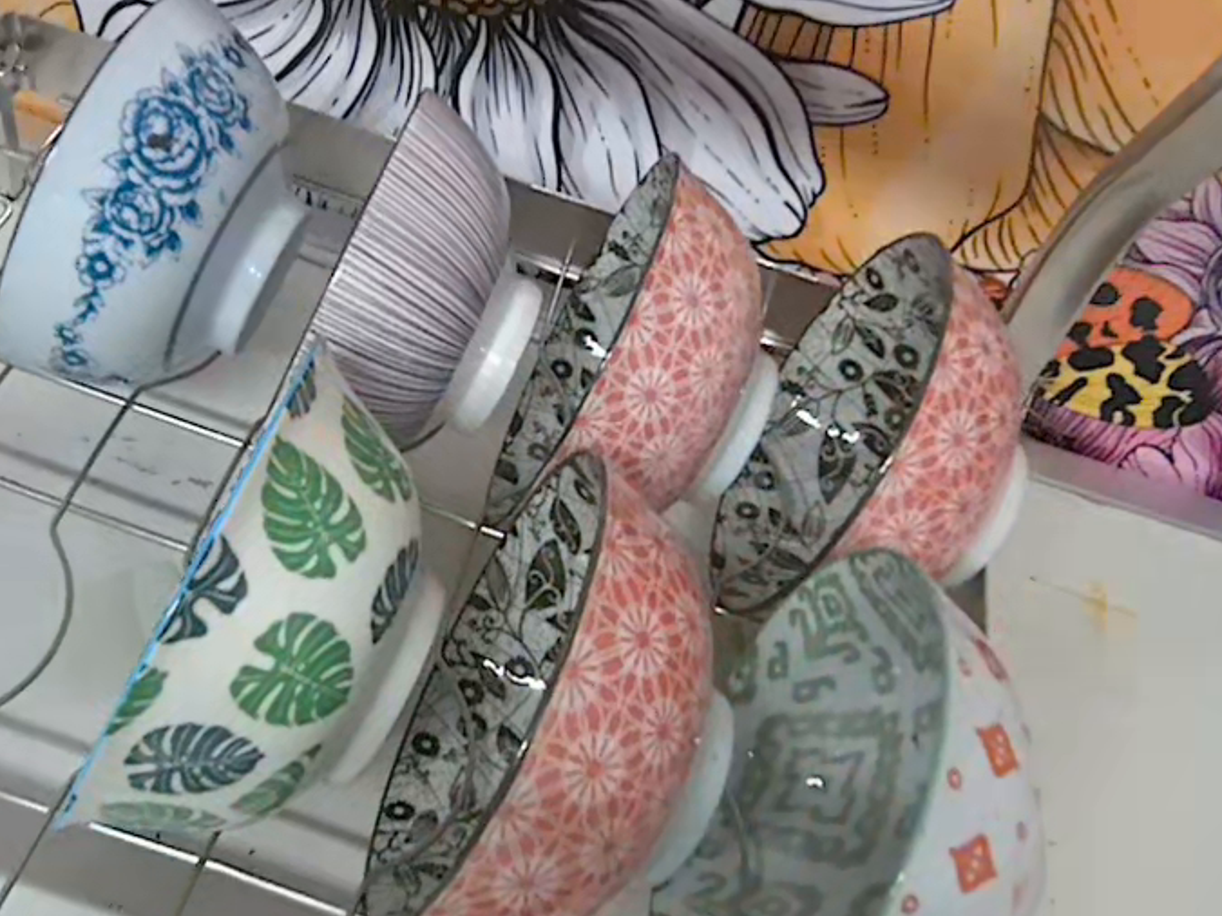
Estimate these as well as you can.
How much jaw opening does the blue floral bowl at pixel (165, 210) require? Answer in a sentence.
My estimate is 66 millimetres.
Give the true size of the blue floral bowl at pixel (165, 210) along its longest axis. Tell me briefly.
Probably 100 millimetres.
